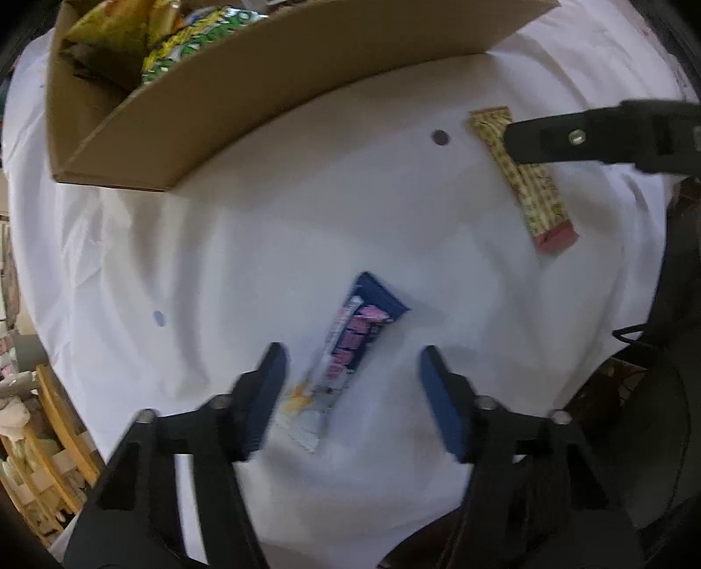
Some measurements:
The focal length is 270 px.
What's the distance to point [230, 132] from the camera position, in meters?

0.122m

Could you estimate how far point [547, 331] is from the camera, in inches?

5.0in

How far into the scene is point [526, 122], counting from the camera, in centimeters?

7.6cm

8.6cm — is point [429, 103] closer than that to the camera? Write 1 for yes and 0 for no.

0

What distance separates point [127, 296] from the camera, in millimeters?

130mm

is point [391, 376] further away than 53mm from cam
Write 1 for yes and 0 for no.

1

